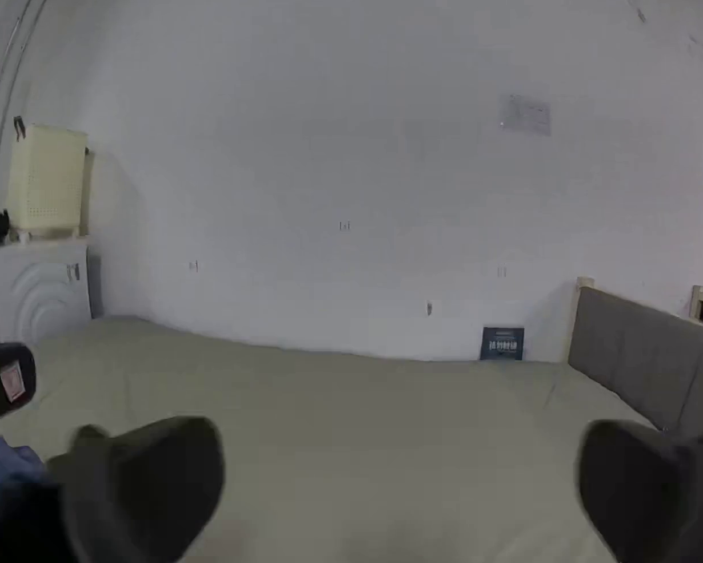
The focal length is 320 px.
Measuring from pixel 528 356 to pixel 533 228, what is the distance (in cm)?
52.4

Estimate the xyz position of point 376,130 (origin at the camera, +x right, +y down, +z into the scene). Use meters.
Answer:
(0.079, -0.558, 1.116)

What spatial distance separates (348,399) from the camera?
856 mm

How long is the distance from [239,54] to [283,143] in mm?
492

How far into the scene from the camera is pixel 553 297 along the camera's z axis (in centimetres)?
112.8

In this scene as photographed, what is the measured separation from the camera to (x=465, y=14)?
3.235 ft

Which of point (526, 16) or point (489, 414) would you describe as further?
point (526, 16)

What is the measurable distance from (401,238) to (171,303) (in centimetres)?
102.9

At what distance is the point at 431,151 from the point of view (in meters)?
1.11

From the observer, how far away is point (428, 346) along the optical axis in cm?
121.4

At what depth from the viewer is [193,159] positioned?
3.992 ft

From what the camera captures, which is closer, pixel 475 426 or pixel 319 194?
pixel 475 426

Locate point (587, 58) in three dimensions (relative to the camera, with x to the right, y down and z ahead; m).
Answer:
(1.008, -0.995, 0.938)

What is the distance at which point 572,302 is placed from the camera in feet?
3.60

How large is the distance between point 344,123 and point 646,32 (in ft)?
5.58

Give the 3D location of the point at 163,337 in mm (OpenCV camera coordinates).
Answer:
(-761, 226, 1172)

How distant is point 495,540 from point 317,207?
3.661 feet

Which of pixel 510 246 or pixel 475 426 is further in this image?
pixel 510 246

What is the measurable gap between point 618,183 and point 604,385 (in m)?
0.87

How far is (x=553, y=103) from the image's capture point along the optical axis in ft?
3.30

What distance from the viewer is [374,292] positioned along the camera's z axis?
3.965ft
